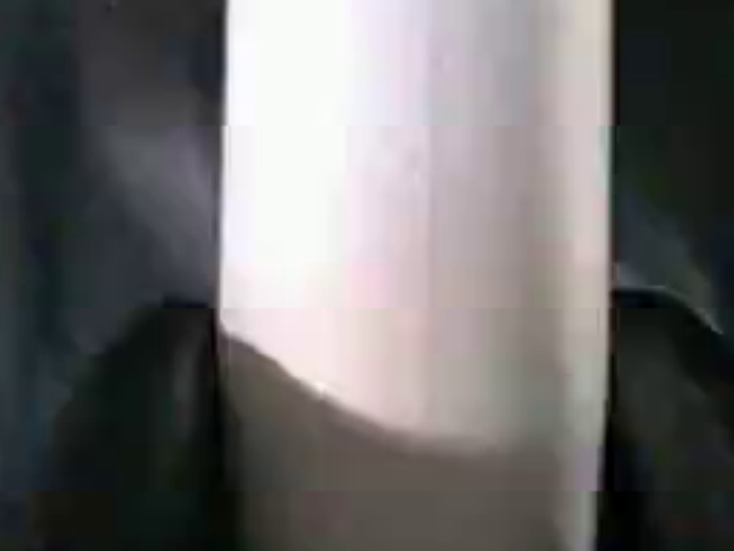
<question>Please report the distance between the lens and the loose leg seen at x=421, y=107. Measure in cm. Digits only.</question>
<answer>9.0</answer>
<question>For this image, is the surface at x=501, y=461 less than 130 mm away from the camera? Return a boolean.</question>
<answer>true</answer>
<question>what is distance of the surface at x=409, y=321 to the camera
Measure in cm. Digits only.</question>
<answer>8.8</answer>
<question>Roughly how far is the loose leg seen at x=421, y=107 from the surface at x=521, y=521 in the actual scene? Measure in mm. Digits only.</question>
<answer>33</answer>
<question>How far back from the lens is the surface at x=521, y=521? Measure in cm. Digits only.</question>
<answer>8.8</answer>
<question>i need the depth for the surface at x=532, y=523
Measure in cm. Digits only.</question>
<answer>8.9</answer>
